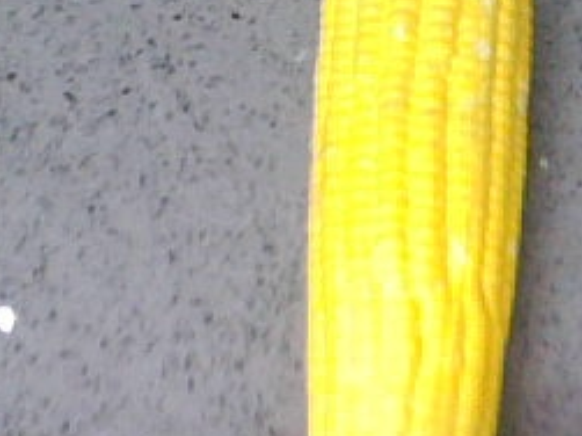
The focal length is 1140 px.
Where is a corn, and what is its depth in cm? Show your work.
Location: (427, 5)
Edge pixels: (309, 263), (512, 273)
Apparent size = √((512 - 309)² + (273 - 263)²) = 203 px
True size ≈ 4.5 cm
Distance = focal length · true size / apparent size = 1140 · 4.5 / 203 = 25.3 cm
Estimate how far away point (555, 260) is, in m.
0.290
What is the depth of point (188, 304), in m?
0.288
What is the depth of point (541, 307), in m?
0.286
